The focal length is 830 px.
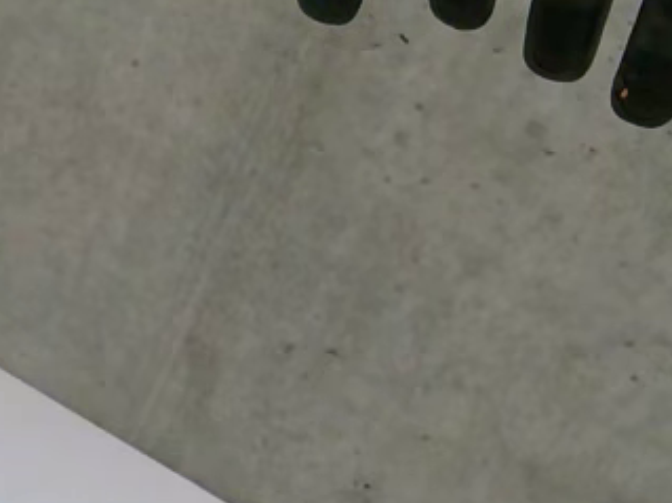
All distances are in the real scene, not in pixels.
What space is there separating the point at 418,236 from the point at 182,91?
0.243 m

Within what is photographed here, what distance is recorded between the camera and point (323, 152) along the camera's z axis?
2.306 ft

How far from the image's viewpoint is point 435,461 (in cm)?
68.6

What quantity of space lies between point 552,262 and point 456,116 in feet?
0.454

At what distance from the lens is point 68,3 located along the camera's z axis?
29.81 inches

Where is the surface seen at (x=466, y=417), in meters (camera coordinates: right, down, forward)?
(0.107, 0.137, 0.679)

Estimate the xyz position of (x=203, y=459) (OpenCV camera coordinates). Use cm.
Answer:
(-12.0, 18.9, 73.7)

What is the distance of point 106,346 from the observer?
75.8cm

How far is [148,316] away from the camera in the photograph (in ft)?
2.450

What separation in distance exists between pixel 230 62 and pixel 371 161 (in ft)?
0.495

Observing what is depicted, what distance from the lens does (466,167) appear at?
26.55 inches

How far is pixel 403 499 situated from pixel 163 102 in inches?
15.87

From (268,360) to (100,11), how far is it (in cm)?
34.7

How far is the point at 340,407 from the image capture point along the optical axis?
705 mm

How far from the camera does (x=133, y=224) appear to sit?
748 millimetres

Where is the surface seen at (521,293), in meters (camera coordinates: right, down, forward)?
(0.147, 0.034, 0.666)

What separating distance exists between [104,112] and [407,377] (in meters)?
0.359

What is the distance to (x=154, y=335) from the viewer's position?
74.5 centimetres
